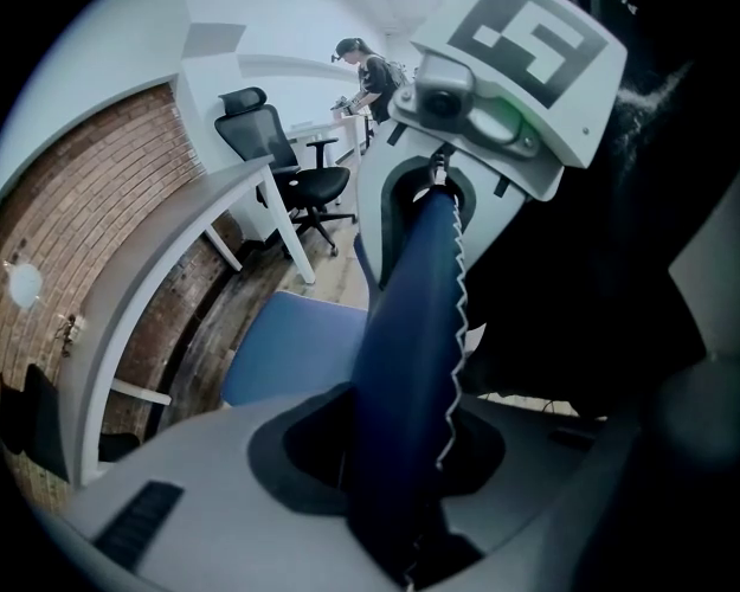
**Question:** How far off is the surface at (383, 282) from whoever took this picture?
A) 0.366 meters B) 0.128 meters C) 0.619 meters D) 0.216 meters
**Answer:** B

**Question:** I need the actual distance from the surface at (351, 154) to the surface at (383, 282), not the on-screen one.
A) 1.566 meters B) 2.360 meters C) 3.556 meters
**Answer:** C

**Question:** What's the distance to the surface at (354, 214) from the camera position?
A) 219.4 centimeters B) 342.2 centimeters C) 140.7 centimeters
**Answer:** C

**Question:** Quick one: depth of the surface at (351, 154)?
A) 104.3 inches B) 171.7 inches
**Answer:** A

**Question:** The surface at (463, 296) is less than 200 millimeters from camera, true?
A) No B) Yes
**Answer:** B

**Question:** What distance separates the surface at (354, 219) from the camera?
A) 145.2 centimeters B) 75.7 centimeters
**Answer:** A

